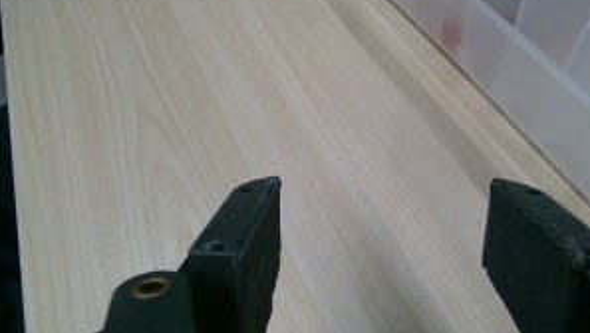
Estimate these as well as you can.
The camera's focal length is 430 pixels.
depth of pixel (402,199) ... 0.17 m
closest to lens, the tray wall seen at (557,125) or pixel (410,185) ... the tray wall seen at (557,125)
deeper of pixel (551,262) and pixel (344,2) ... pixel (344,2)
distance the tray wall seen at (557,125) to pixel (551,262) ... 0.09 m
pixel (56,68) z-depth ... 0.27 m
farther one between pixel (283,123) and pixel (144,14) ... pixel (144,14)
distance pixel (402,199) to pixel (344,2) ... 0.13 m
